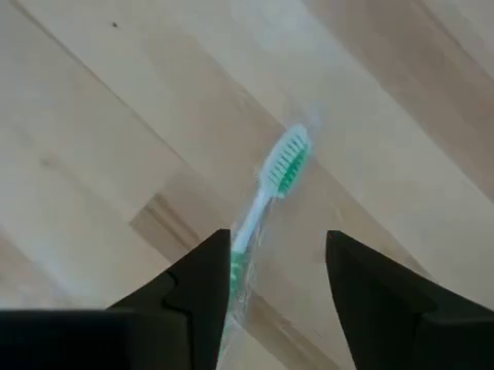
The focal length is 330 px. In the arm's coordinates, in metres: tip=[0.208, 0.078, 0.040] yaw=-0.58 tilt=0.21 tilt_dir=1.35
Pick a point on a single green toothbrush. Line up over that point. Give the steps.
Single green toothbrush: at (280, 169)
Where the gripper would land: (277, 207)
Gap right in the picture ≈ 0.000 m
Gap up in the picture ≈ 0.019 m
Picture right, in the arm's axes = (cos(yaw), sin(yaw)) = (cos(-0.58), sin(-0.58)) = (0.836, -0.548)
Picture up, in the arm's axes = (-sin(yaw), cos(yaw)) = (0.548, 0.836)
Move = gap right × picture right + gap up × picture up = 0.000 × (0.836, -0.548) + 0.019 × (0.548, 0.836) = (0.010, 0.016) m
Target = tip + move = (0.208, 0.078) + (0.010, 0.016) = (0.218, 0.094) m
Length of the move = √(0.010² + 0.016²) = 0.019 m
Lined up already (within 0.02 m)? 0.019 < 0.02, so yes
